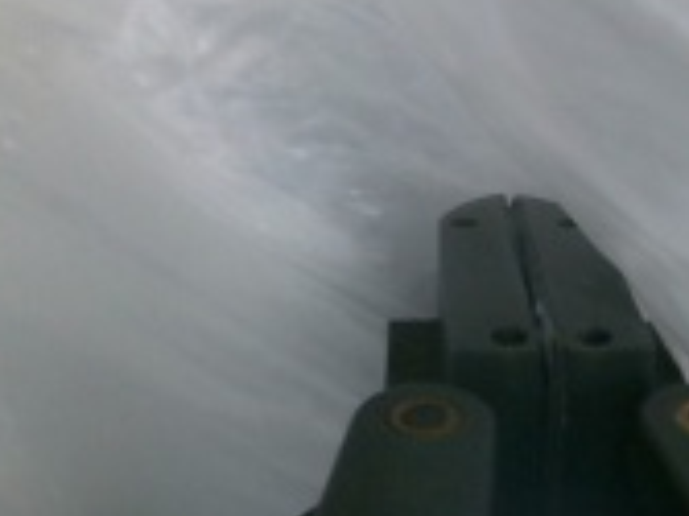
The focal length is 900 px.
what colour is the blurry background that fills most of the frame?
pale grey
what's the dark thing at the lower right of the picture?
a robot gripper
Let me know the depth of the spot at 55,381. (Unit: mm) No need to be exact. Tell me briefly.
92 mm from the camera.
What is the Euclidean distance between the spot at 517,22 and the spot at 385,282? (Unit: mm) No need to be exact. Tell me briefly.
Just about 36 mm.
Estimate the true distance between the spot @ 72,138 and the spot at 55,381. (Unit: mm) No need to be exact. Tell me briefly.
25 mm
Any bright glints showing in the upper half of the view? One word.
Yes
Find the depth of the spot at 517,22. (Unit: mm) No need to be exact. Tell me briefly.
Looks like 109 mm.
